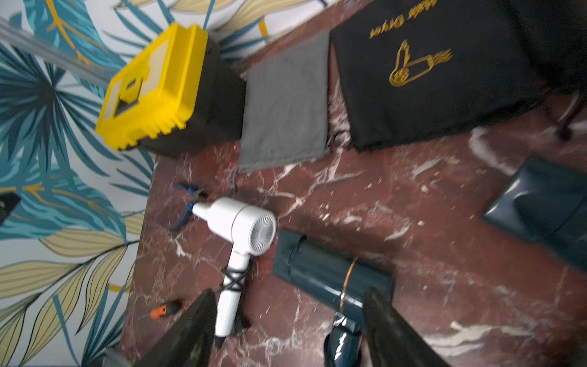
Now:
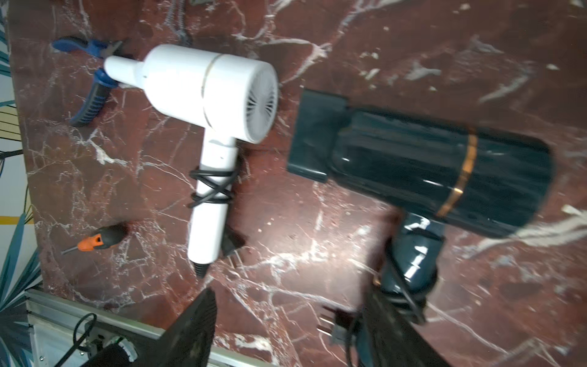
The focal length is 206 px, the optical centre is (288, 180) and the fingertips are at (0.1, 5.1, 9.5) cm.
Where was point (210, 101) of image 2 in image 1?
[235, 231]
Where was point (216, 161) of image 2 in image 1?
[236, 264]
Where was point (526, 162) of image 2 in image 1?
[376, 283]
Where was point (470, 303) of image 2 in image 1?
out of view
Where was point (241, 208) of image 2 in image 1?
[251, 297]
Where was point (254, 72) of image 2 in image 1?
[257, 218]
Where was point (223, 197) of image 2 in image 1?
[237, 288]
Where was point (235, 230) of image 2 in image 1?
[245, 314]
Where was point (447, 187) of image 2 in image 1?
[338, 295]
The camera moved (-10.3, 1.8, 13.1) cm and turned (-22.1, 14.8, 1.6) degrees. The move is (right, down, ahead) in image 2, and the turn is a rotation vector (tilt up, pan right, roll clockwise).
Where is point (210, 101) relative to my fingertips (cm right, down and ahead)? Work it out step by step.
Match in image 1: (235, 231)
Lens distortion: small, but non-square pixels can throw off triangulation
Depth ≈ 17.0 cm
Right of the camera ≈ -6.4 cm
Down from the camera ≈ -6.1 cm
From the fingertips = (right, down, depth) - fingertips = (-6.4, -6.1, 17.0) - (0.1, 5.1, 9.5) = (-6.5, -11.2, 7.5) cm
Between the fingers? no
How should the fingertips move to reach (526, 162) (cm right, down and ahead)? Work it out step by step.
Match in image 1: (376, 283)
Lens distortion: small
Corrected for the turn = (376, 283) rotated by (22.1, -14.8, -1.6) degrees = (314, 191)
Disparity in x = 314 - 526 = -212 px
Pixels from centre = 314 - 288 = 26 px
Depth = (focal length * move right - pixels from centre * move ahead) / disparity = (206 * (-10.3) - 26 * 13.1) / (-212) = (-2121.8 - 340.6) / (-212) = -2462.4 / (-212) = 11.6 cm
Right of the camera ≈ 13.5 cm
Down from the camera ≈ -0.9 cm
From the fingertips = (right, down, depth) - fingertips = (13.5, -0.9, 11.6) - (0.1, 5.1, 9.5) = (13.4, -6.0, 2.1) cm
Between the fingers? no
